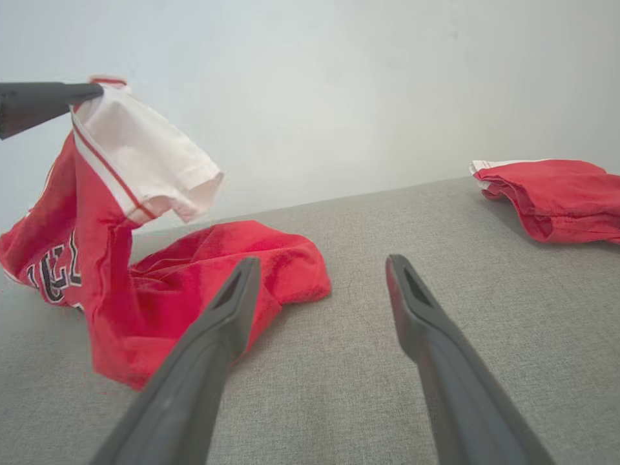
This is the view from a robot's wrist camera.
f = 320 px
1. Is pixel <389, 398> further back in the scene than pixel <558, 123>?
No
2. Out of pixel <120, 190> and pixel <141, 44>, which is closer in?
Pixel <120, 190>
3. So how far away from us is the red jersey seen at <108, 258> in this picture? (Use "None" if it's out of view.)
~22.7 cm
